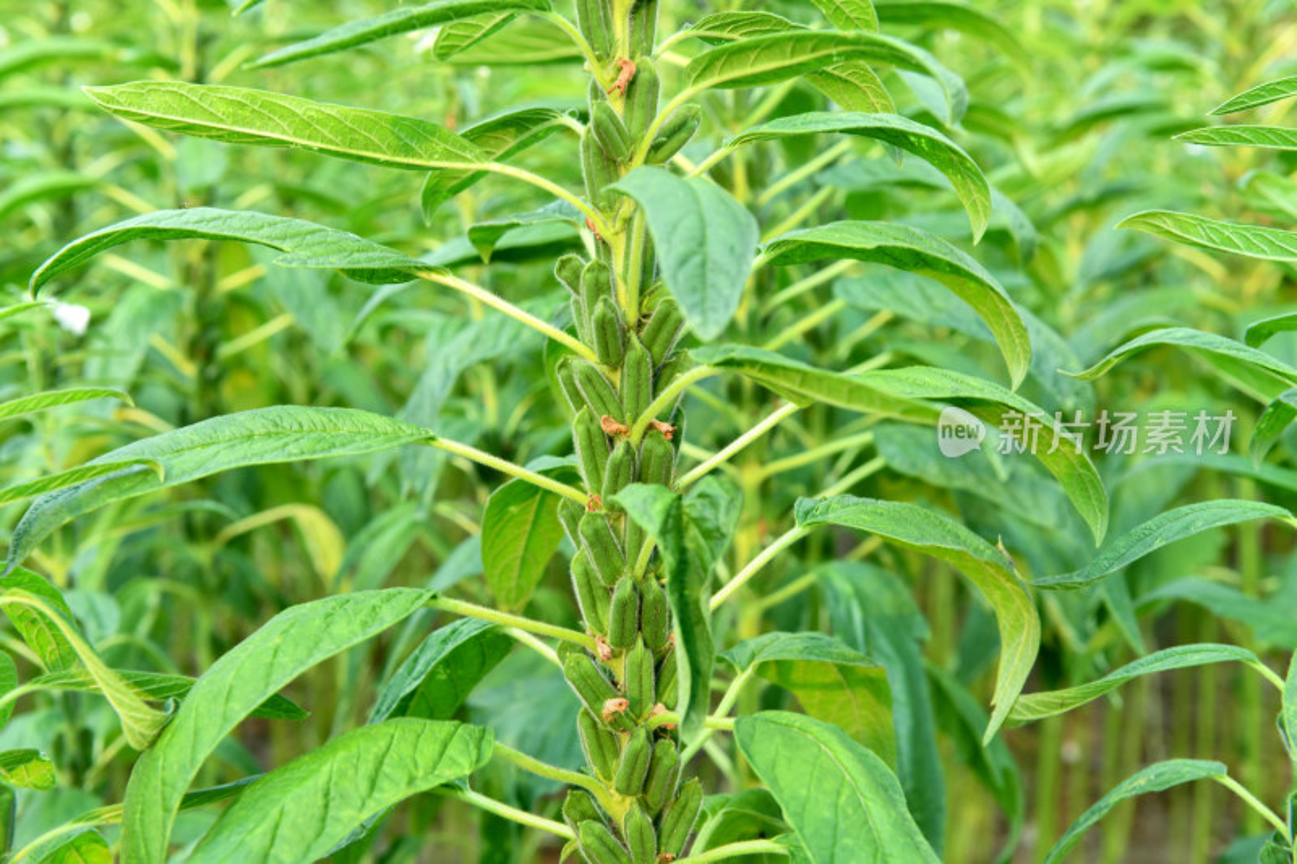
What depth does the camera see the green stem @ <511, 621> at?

The green stem @ <511, 621> appears at a camera distance of 522 mm.

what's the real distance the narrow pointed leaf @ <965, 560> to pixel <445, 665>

The vector from the narrow pointed leaf @ <965, 560> to pixel <445, 665> has a length of 167 mm.

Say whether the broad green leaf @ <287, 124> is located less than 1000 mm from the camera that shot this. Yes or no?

Yes.

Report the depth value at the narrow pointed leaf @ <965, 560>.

The narrow pointed leaf @ <965, 560> has a depth from the camera of 524 mm.

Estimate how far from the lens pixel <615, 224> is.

The camera is separated from pixel <615, 224> by 523 mm.

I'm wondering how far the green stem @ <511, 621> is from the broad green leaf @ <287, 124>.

The distance from the broad green leaf @ <287, 124> to the green stem @ <511, 621> is 156 mm.

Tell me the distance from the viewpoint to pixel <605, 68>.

The depth of pixel <605, 68> is 523 mm.

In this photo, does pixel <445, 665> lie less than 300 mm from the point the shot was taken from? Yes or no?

No.

